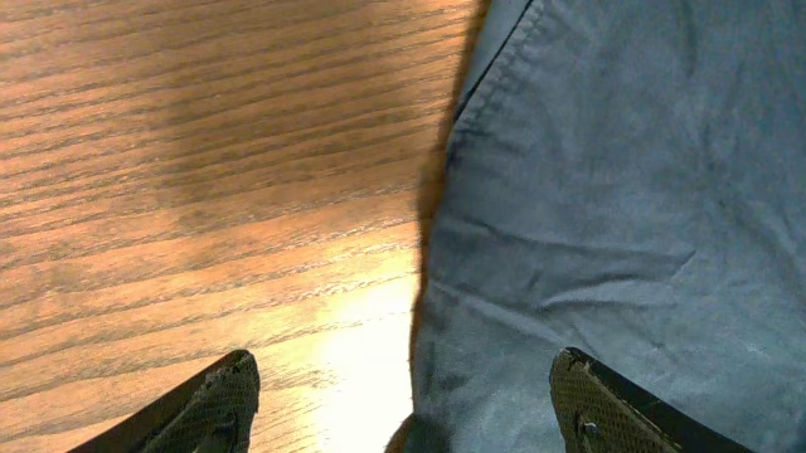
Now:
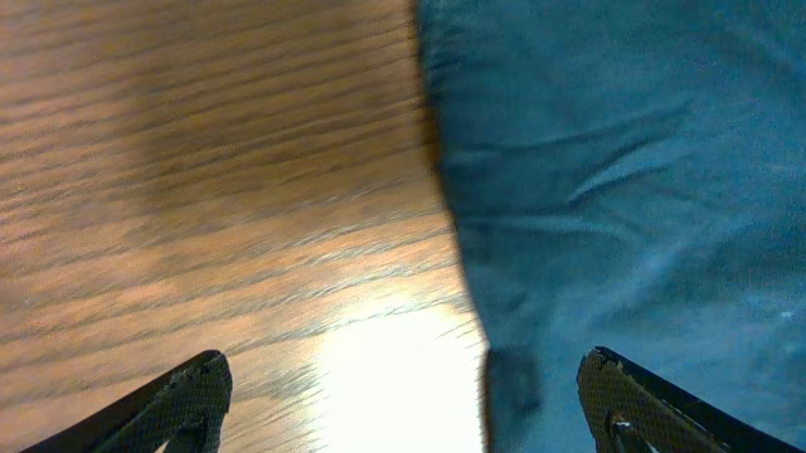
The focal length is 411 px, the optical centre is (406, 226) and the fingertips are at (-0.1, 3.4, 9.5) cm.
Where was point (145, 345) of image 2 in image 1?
[191, 330]
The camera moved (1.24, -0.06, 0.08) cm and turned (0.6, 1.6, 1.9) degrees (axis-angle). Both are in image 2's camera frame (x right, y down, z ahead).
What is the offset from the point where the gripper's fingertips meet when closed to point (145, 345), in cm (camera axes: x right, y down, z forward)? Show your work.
In image 1: (191, 330)
Lens distortion: small
Corrected for the turn = (191, 330) rotated by (-0.6, -1.6, -1.9) degrees = (179, 344)
Parallax in x = 179 - 145 = 34 px
Pixels from centre = 179 - 406 = -227 px
Depth = (focal length · move right - pixels from centre · move ahead) / parallax = (411 · 1.24 - (-227) · 0.08) / 34 = (509.64 - (-18.16)) / 34 = 527.8 / 34 = 15.5 cm
Right of the camera ≈ -10.0 cm
Down from the camera ≈ 4.5 cm
Offset = (right, down, depth) - fingertips = (-10.0, 4.5, 15.5) - (-0.1, 3.4, 9.5) = (-9.9, 1.1, 6.0) cm
Between the fingers? no
